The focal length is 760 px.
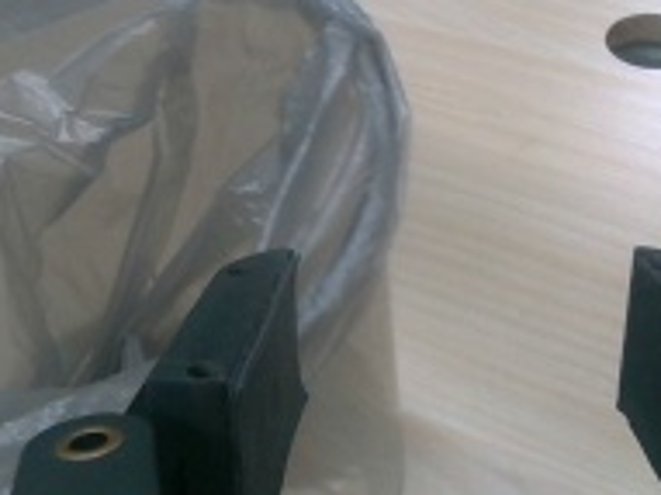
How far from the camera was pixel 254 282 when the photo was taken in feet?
0.304

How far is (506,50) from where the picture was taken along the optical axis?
0.416m

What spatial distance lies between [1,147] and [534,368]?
0.201m

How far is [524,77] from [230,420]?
1.193ft

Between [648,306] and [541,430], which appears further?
[541,430]

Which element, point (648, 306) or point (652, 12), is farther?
point (652, 12)

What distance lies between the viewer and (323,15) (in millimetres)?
177

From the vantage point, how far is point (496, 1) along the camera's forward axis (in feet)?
1.466

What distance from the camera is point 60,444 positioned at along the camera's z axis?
0.068 metres

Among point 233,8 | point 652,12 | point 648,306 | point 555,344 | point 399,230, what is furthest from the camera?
point 652,12

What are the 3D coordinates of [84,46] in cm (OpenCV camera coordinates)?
(-6.4, -5.3, 20.3)

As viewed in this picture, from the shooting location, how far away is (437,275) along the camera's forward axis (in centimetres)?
32.7

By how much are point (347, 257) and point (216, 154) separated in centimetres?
8.6

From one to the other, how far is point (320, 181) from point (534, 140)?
0.233m

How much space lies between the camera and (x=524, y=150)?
365 millimetres

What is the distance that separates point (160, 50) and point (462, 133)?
0.692 ft

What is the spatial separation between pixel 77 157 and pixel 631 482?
8.23 inches

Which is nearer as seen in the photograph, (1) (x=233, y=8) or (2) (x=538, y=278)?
(1) (x=233, y=8)

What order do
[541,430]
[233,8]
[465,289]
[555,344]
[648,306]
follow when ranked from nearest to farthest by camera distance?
[648,306], [233,8], [541,430], [555,344], [465,289]

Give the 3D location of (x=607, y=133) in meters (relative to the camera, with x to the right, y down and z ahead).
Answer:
(0.138, -0.057, 0.364)

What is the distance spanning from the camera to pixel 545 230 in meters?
0.332

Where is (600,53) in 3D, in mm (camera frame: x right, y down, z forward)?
(149, -107, 402)

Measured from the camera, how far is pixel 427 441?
0.917ft
